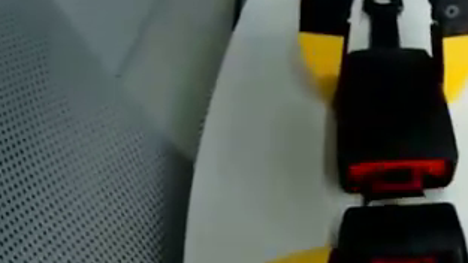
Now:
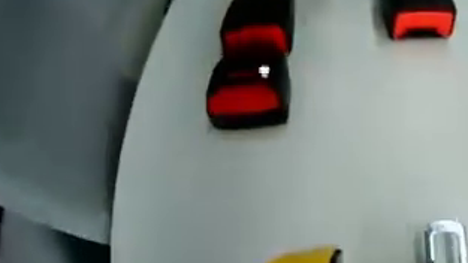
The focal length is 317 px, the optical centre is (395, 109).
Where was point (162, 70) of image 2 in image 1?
[225, 183]
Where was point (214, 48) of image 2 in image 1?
[311, 154]
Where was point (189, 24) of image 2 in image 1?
[258, 103]
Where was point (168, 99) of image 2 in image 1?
[246, 239]
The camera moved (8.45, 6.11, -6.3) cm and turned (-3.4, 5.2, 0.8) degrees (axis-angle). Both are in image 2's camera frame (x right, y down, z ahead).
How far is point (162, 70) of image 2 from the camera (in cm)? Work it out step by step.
In image 1: (225, 183)
Lens distortion: too large to triangulate
Depth: about 19.7 cm
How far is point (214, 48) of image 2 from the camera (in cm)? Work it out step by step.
In image 1: (311, 154)
Lens distortion: too large to triangulate
Depth: about 21.3 cm
